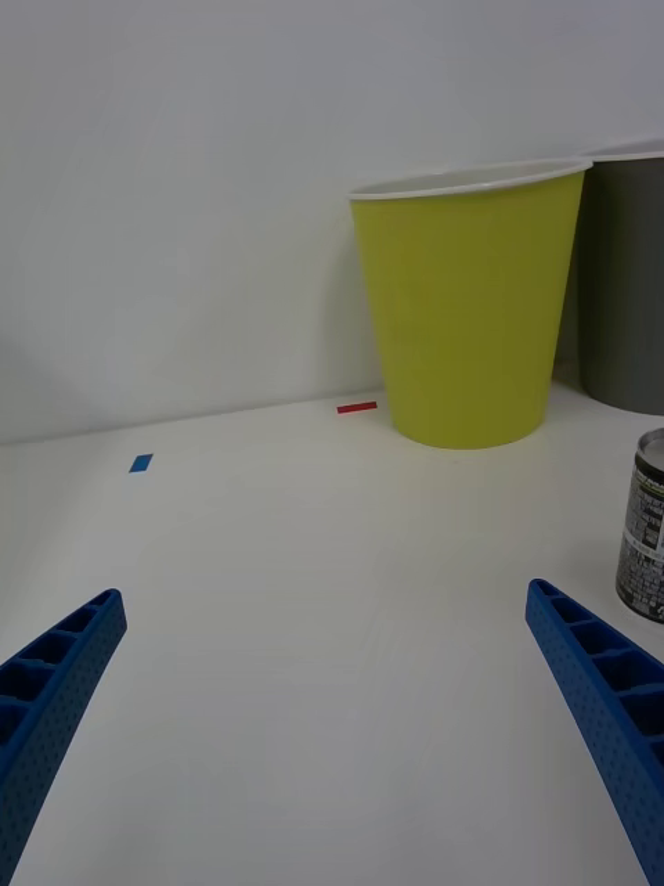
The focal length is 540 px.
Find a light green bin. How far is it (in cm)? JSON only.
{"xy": [469, 319], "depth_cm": 44.4}
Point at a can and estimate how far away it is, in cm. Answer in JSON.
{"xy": [643, 526], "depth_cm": 29.0}
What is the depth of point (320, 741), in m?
0.27
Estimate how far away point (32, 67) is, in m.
0.50
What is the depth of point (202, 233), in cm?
57.4
